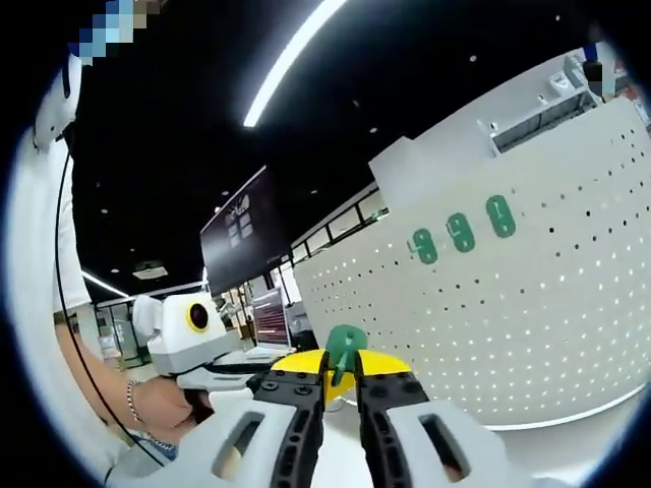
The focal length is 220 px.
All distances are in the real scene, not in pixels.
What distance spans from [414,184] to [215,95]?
255.7 cm

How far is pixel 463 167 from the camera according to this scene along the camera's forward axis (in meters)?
2.168

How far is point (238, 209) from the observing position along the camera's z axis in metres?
0.784

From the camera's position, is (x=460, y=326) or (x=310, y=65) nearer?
(x=460, y=326)

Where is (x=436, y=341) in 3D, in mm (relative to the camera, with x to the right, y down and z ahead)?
(136, 126, 256)

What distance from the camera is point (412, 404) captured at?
56mm

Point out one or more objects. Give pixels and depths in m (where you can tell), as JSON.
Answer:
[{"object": "dark wall screen", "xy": [242, 243], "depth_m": 0.773}, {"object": "small green mounting plate", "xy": [346, 348], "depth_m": 0.113}, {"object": "bracelet", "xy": [130, 398]}, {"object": "pegboard", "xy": [530, 334]}]

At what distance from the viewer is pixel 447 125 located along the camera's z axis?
2184 millimetres

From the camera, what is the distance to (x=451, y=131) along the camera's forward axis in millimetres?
2171

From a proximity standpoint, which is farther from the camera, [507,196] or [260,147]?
[260,147]

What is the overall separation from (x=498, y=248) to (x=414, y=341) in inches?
7.06

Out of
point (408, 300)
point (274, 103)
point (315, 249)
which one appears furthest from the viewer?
point (315, 249)

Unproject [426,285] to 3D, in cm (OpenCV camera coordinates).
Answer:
(11.5, 4.6, 26.0)

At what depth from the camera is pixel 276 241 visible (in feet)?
2.214

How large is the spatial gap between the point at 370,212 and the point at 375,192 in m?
0.393

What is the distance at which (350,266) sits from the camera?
14.32 inches

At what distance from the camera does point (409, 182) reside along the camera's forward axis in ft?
8.757

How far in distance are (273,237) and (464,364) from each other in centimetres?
62.8
